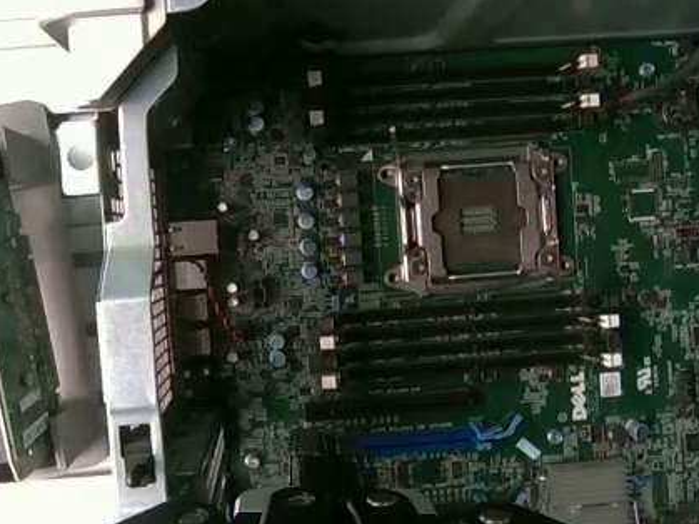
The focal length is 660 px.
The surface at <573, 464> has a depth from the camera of 36.5cm.
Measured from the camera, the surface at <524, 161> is 35.7cm away.
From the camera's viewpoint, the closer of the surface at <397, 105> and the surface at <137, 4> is the surface at <137, 4>.
